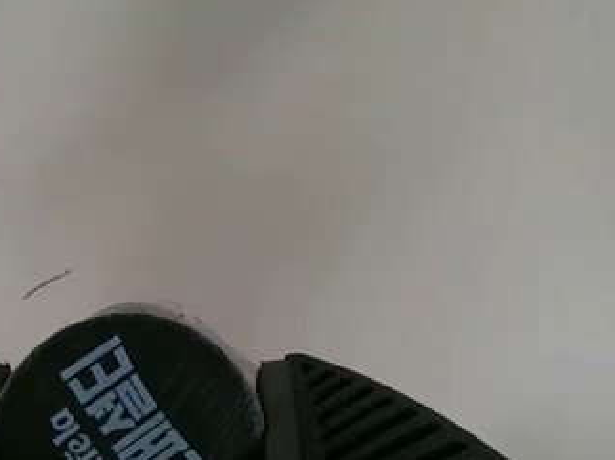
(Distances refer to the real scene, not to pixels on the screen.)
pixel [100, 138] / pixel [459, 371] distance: 192 mm
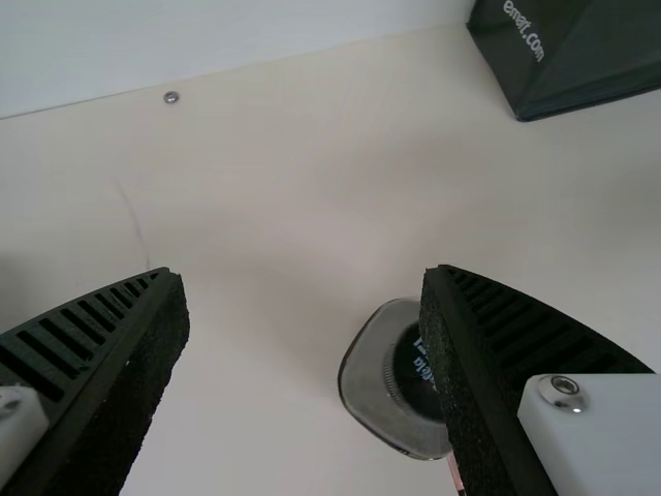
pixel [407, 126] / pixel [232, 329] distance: 240 mm
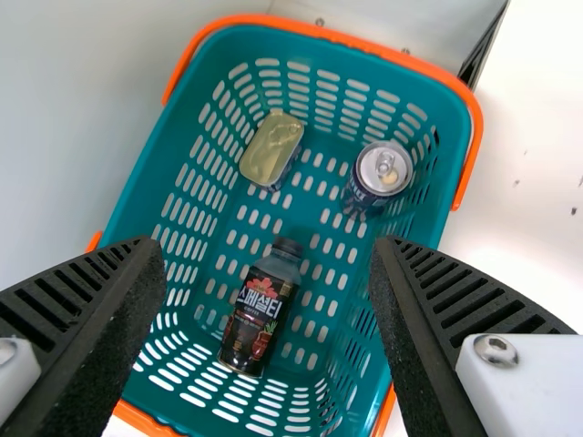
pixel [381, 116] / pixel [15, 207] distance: 371 mm
